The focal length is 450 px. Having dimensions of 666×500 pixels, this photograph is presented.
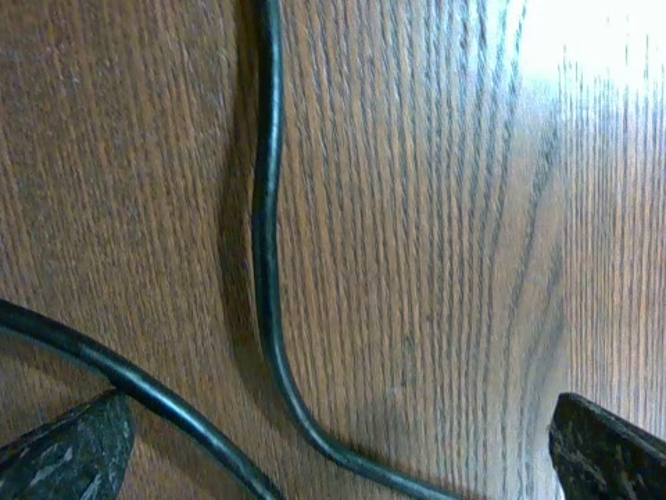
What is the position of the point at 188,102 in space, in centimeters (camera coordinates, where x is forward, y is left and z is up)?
(10.8, 3.5, 3.5)

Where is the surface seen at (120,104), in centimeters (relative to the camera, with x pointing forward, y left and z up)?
(10.6, 5.0, 3.4)

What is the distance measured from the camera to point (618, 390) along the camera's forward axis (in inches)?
5.47

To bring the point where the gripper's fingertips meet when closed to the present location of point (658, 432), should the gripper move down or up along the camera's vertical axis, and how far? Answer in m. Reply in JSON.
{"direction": "down", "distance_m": 0.025}

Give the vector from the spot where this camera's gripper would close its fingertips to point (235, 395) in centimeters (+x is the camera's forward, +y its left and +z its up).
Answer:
(2.6, 2.8, -0.4)

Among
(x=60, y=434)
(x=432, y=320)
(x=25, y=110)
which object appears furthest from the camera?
(x=432, y=320)

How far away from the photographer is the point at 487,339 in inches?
5.10

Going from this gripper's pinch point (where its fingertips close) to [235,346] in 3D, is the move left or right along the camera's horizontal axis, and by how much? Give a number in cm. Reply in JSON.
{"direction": "left", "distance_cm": 2.8}

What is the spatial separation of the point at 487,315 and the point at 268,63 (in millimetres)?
90

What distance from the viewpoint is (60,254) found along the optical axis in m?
0.109

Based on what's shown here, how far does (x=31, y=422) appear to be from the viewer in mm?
114

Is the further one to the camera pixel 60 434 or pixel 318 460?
pixel 318 460

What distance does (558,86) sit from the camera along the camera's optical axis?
0.121m

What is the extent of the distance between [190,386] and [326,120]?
0.255ft

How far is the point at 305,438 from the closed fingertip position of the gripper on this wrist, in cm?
3.4

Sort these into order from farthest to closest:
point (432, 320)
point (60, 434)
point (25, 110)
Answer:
point (432, 320), point (25, 110), point (60, 434)

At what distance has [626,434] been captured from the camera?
71 mm

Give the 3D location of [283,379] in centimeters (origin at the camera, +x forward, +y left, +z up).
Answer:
(11.9, 1.3, -3.4)

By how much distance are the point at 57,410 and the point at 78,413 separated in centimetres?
4.4

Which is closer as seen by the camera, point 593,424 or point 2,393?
point 593,424

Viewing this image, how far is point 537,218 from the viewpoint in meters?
0.126

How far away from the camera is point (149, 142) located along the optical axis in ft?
0.355

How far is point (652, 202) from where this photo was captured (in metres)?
0.130

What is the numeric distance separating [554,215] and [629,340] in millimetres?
49

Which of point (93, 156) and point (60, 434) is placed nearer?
point (60, 434)

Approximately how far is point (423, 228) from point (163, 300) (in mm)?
70
